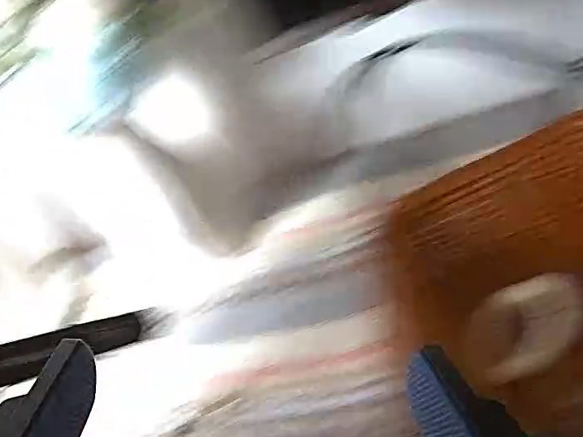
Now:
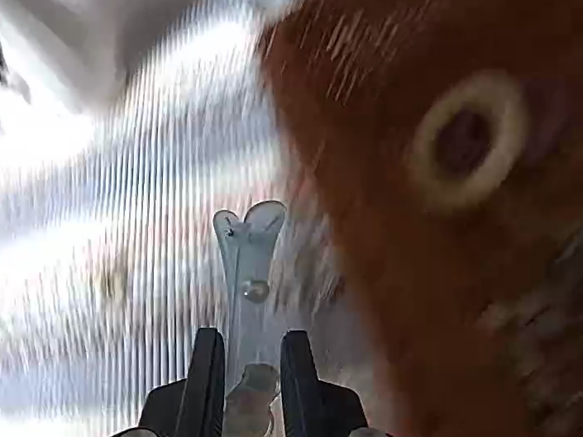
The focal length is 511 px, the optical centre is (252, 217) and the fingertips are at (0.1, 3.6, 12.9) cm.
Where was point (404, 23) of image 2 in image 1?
[484, 220]
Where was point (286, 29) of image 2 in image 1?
[389, 214]
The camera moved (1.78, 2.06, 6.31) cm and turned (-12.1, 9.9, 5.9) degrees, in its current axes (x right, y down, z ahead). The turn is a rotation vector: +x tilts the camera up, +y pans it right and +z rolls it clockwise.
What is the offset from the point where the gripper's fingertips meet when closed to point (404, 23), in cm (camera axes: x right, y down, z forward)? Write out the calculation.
In image 1: (484, 220)
Lens distortion: too large to triangulate
Depth ≈ 23.4 cm
Right of the camera ≈ 7.6 cm
Down from the camera ≈ -9.7 cm
Offset = (right, down, depth) - fingertips = (7.6, -9.7, 23.4) - (0.1, 3.6, 12.9) = (7.5, -13.3, 10.5) cm
Between the fingers? no
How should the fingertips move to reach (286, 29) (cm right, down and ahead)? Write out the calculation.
In image 1: (389, 214)
Lens distortion: too large to triangulate
Depth ≈ 22.6 cm
Right of the camera ≈ 1.6 cm
Down from the camera ≈ -8.8 cm
Offset = (right, down, depth) - fingertips = (1.6, -8.8, 22.6) - (0.1, 3.6, 12.9) = (1.5, -12.4, 9.7) cm
Between the fingers? no
